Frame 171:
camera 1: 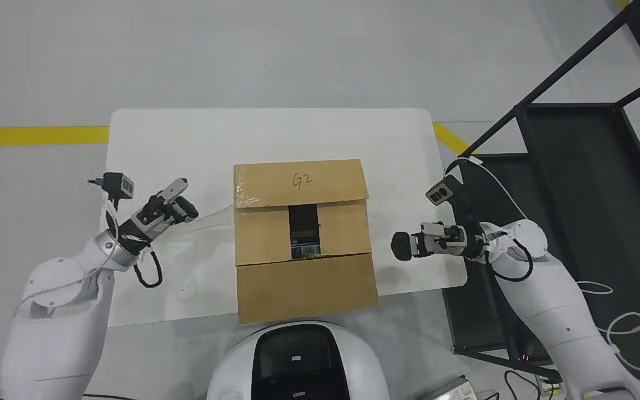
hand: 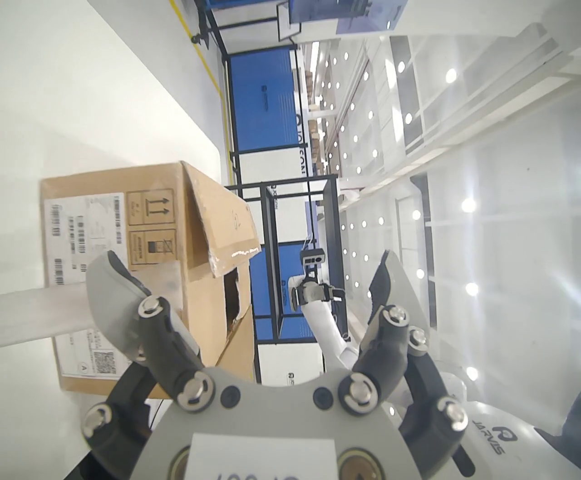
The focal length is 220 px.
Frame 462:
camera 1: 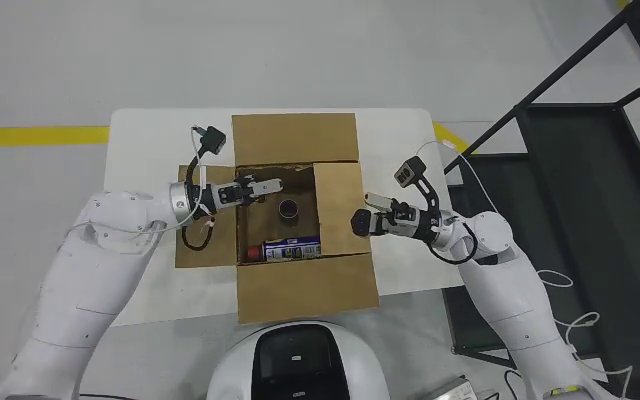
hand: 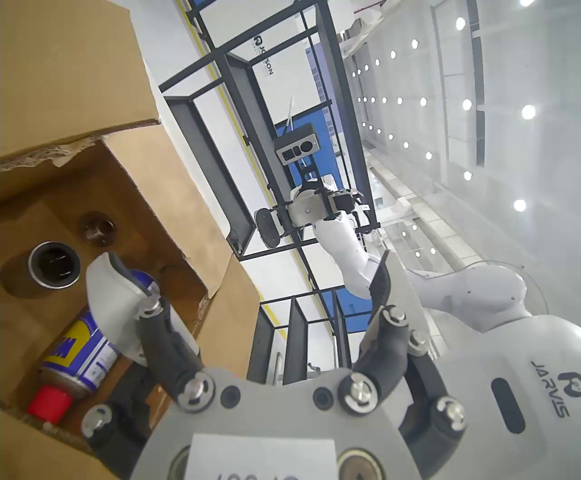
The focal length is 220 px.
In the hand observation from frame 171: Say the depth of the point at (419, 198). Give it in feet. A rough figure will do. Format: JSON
{"estimate_ft": 16}
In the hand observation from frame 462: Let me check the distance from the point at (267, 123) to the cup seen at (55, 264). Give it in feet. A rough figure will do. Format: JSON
{"estimate_ft": 3}
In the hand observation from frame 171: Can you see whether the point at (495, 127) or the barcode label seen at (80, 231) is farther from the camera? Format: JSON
{"estimate": "point at (495, 127)"}
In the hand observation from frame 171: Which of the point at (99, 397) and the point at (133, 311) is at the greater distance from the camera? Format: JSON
{"estimate": "point at (99, 397)"}
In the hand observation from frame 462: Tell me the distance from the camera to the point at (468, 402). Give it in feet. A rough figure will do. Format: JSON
{"estimate_ft": 1}
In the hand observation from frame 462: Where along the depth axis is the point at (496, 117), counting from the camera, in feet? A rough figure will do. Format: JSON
{"estimate_ft": 11}
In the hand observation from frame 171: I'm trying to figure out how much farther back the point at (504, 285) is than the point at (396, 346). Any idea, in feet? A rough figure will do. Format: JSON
{"estimate_ft": 12}
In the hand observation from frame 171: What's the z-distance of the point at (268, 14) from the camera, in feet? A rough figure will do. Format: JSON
{"estimate_ft": 8}
